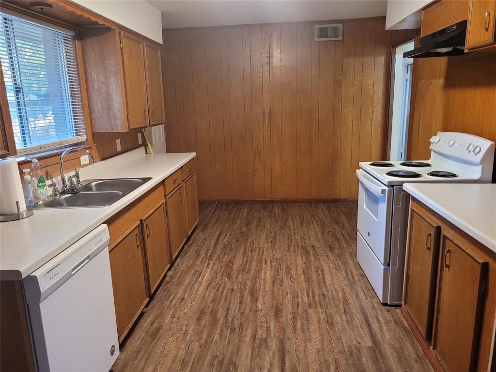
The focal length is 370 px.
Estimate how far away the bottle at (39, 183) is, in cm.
228.3
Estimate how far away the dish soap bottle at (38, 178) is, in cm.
228.3
